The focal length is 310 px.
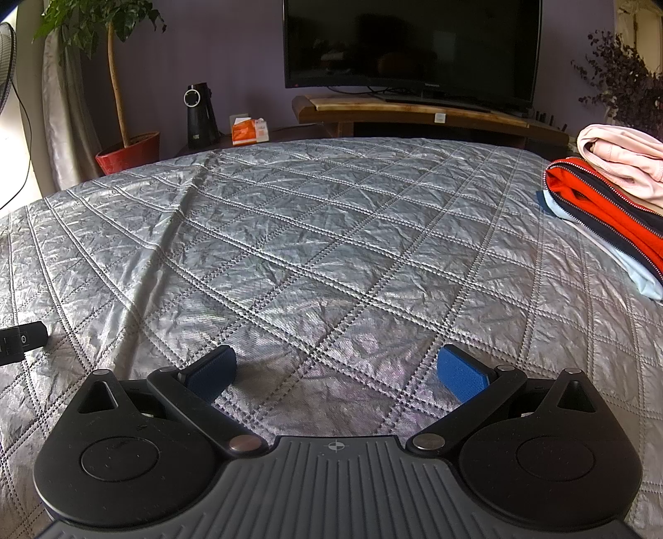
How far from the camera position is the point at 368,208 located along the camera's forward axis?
290mm

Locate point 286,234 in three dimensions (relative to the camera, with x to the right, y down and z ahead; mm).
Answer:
(-43, -40, 255)

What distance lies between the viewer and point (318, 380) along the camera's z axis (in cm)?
14.9

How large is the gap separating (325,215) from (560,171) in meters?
0.241

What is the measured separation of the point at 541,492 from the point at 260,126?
3.741 ft

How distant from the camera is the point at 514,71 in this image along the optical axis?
0.932 meters

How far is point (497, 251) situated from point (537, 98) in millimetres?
1701

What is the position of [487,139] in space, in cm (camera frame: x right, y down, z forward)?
(59.6, -57.1, 104.2)

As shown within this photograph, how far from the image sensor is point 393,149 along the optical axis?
1.454 ft

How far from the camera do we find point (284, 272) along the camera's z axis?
21.4 cm

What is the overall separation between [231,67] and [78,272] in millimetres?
1226

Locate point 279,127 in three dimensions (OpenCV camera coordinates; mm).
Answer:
(-242, -633, 1149)

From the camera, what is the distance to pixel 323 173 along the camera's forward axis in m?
0.365

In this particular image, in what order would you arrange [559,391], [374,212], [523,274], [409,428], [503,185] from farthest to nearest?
[503,185]
[374,212]
[523,274]
[409,428]
[559,391]

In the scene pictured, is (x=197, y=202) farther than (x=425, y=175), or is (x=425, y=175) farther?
(x=425, y=175)

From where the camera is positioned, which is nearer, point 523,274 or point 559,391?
point 559,391

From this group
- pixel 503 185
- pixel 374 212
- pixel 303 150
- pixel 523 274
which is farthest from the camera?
pixel 303 150

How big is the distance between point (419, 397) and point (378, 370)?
25 mm

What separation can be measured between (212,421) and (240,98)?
139.2cm

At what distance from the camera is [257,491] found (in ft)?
0.147

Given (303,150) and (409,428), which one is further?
(303,150)

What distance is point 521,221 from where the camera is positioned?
28.3 cm

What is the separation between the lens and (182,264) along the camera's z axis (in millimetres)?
224
